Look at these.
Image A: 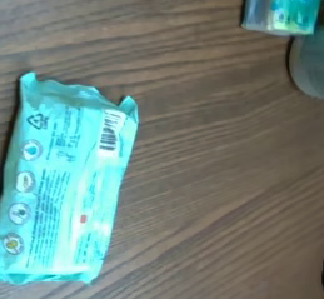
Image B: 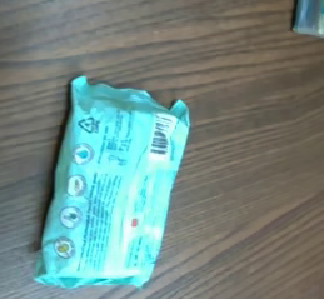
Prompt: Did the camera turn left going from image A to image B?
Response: yes

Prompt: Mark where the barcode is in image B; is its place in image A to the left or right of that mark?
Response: left

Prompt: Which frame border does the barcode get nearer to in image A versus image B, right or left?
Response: left

